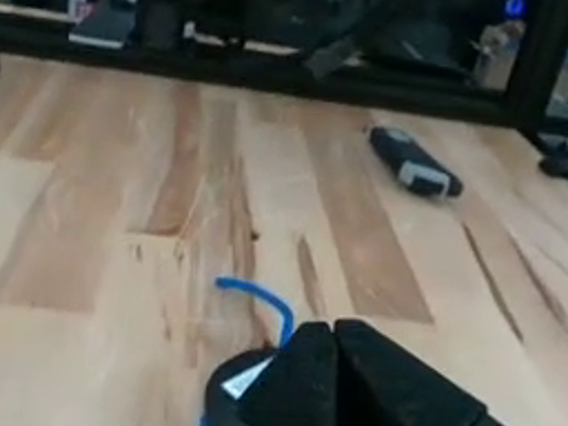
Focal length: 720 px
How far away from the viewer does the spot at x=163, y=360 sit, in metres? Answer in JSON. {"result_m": 0.322}
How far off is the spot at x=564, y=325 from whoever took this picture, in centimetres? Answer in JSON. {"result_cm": 40.8}
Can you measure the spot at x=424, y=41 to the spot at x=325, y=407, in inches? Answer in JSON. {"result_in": 30.3}
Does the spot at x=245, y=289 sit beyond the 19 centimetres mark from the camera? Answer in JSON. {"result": true}
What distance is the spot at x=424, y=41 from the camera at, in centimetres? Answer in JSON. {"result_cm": 79.9}
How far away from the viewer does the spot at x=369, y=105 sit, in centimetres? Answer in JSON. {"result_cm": 69.9}
